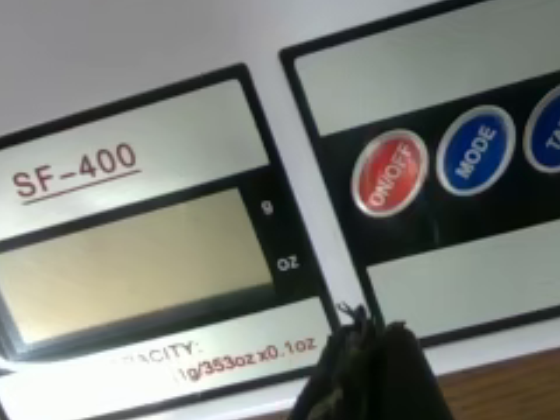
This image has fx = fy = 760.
Input: How wide do my fingers need to spread to hold the red button (centimeters)?
Output: 1.2 cm
Input: Tell me the distance from the viewpoint to the red button. Answer in centimeters.
Output: 12.2 cm
Input: What's the range from the camera to the scale (centimeters)?
Output: 11.8 cm
